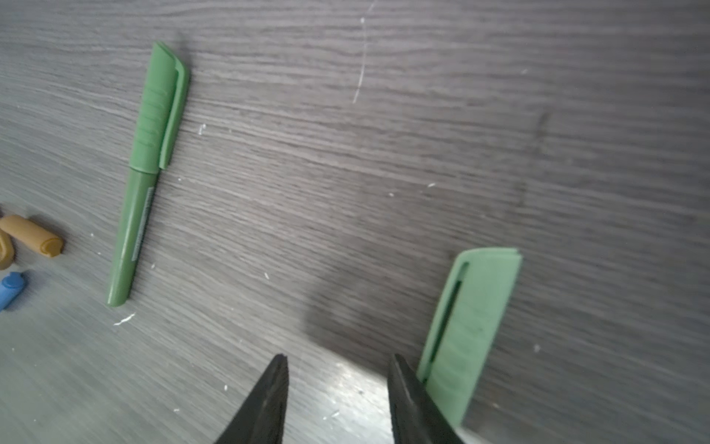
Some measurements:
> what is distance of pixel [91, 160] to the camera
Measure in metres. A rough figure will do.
Roughly 0.16 m
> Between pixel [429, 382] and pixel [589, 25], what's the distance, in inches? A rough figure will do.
Roughly 5 in
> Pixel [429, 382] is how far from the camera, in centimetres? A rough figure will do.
Roughly 9 cm
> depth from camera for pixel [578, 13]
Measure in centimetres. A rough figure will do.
Roughly 7 cm
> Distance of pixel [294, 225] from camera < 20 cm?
Yes
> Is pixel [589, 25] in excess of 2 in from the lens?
Yes
